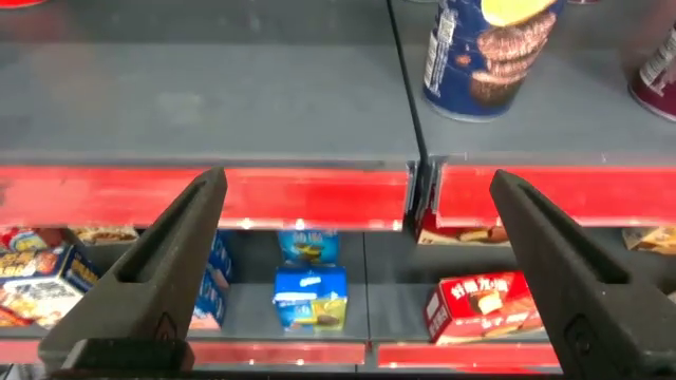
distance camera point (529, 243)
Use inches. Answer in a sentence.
The z-distance from the camera to point (529, 243) is 3.9 in.
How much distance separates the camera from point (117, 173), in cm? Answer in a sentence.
Looking through the camera, point (117, 173) is about 22.6 cm away.
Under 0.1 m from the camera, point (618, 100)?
no
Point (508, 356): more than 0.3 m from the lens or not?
yes
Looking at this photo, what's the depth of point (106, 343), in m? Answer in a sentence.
The range from the camera to point (106, 343) is 0.061 m.
